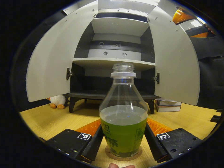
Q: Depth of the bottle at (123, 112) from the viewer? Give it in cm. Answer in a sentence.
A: The distance from the camera to the bottle at (123, 112) is 7.7 centimeters.
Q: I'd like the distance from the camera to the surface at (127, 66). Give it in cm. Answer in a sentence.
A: In camera coordinates, the surface at (127, 66) has a depth of 8.9 centimeters.
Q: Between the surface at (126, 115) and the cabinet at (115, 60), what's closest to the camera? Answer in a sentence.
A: Between the surface at (126, 115) and the cabinet at (115, 60), the one that comes first in depth is the surface at (126, 115).
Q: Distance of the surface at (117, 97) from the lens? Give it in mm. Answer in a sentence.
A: The camera is separated from the surface at (117, 97) by 85 millimeters.
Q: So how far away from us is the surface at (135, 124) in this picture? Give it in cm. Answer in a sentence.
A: The camera sees the surface at (135, 124) at a depth of 7.1 centimeters.
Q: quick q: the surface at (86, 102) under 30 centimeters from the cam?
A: nope
